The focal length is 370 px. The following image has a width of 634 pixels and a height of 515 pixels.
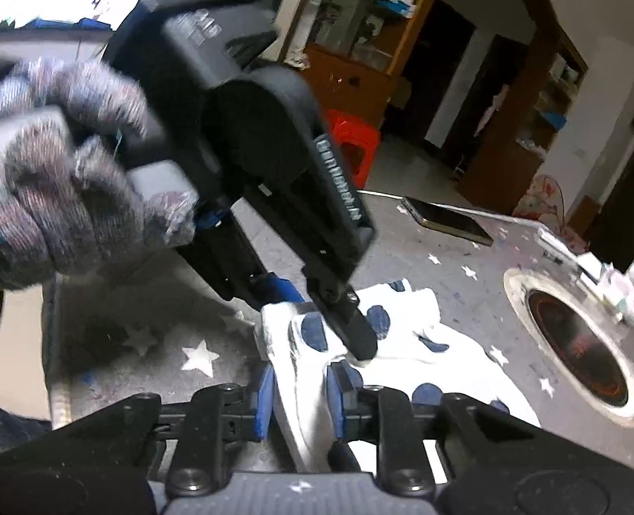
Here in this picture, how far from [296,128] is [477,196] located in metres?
4.063

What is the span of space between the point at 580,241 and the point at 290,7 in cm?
341.2

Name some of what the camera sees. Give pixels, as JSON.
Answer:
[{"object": "garment", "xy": [430, 349]}]

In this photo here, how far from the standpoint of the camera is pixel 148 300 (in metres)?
0.222

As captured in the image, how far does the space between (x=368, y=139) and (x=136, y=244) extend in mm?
2022

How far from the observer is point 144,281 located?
0.234 m

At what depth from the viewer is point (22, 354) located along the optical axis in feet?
2.512

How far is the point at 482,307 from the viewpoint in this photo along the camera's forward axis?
0.389 metres

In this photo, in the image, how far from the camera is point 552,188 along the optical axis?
11.713 feet

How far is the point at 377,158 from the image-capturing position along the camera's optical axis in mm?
3536

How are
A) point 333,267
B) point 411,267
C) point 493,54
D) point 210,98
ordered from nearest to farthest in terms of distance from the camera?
point 210,98 < point 333,267 < point 411,267 < point 493,54

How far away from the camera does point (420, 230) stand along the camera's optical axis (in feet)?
1.641

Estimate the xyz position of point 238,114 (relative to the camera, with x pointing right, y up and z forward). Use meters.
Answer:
(-0.028, 0.053, 0.128)

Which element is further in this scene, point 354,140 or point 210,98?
point 354,140

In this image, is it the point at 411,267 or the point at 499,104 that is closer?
the point at 411,267

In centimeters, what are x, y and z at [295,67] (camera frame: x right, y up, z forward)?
(-9.4, 92.9, 165.1)

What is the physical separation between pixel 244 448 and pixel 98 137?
15.2 centimetres

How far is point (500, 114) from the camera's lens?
339.4cm
